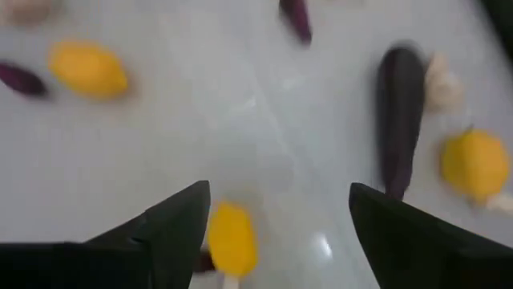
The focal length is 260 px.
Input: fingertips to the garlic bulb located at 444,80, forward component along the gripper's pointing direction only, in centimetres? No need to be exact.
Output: 16
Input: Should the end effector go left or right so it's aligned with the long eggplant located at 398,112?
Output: right
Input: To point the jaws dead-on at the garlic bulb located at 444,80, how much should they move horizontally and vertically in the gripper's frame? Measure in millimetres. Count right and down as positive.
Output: +172, -27
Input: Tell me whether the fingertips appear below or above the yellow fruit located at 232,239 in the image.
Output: above
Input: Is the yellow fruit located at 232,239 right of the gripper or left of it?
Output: left
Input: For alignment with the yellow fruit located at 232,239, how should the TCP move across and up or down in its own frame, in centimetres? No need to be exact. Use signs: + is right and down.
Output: -3, +11
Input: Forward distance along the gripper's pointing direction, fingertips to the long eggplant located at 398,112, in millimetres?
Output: 151
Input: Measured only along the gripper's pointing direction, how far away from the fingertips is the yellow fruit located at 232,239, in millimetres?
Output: 93
